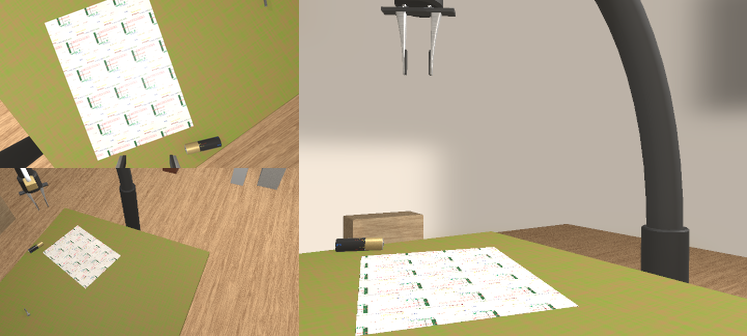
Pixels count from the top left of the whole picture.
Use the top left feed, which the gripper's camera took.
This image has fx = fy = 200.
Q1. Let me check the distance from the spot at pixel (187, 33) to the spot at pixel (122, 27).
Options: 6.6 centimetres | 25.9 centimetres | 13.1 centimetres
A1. 13.1 centimetres

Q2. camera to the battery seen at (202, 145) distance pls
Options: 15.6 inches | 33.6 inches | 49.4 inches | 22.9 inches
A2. 15.6 inches

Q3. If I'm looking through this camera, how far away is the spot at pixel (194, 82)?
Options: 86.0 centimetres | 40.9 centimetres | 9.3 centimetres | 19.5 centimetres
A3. 40.9 centimetres

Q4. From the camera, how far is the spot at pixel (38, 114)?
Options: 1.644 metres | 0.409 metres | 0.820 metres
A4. 0.409 metres

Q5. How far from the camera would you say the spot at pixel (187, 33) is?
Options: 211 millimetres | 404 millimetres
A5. 404 millimetres

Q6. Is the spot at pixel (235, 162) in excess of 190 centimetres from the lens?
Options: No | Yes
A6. No

